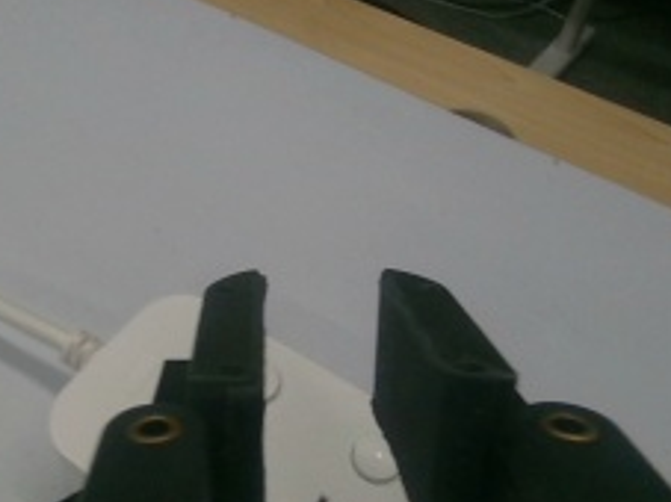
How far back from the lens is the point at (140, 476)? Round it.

0.06m.

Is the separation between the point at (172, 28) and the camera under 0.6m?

Yes.

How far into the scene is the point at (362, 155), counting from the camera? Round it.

0.31m.

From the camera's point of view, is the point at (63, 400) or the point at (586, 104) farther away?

The point at (586, 104).

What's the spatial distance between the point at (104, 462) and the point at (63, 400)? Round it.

0.13m.

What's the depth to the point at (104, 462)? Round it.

0.06m.

